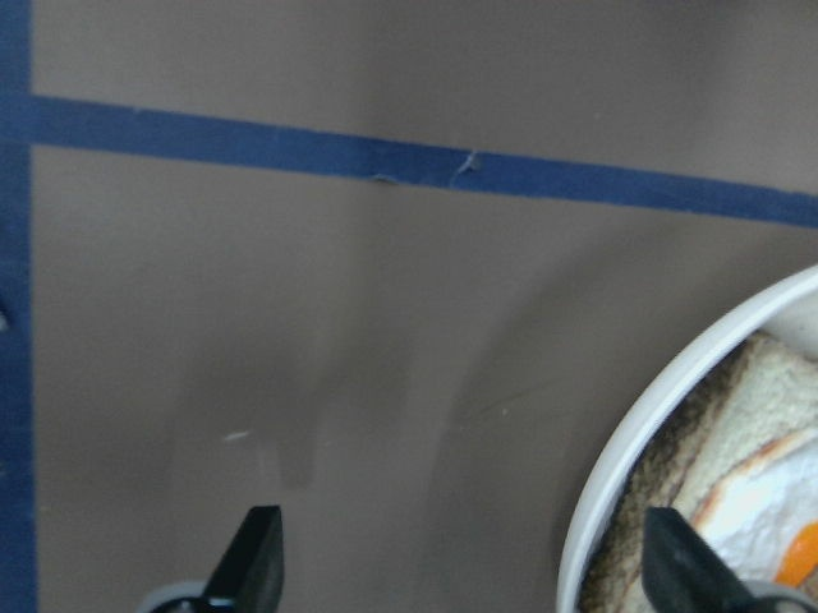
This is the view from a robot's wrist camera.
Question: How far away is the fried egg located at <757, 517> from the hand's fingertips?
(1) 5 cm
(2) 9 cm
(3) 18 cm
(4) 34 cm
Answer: (2)

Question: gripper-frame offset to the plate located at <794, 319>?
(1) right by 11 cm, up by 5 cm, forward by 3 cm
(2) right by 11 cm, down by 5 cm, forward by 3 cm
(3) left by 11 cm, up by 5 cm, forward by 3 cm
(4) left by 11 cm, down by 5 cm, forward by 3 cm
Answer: (1)

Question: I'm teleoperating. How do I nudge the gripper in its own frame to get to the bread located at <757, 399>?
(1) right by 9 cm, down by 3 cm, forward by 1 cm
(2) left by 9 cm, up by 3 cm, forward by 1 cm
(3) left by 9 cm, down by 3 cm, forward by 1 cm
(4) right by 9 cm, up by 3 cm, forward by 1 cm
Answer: (4)

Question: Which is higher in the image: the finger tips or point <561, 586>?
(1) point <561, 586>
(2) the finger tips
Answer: (2)

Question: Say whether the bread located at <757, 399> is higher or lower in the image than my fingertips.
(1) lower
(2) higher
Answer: (2)

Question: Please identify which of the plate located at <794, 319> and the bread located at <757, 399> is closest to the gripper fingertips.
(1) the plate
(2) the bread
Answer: (2)

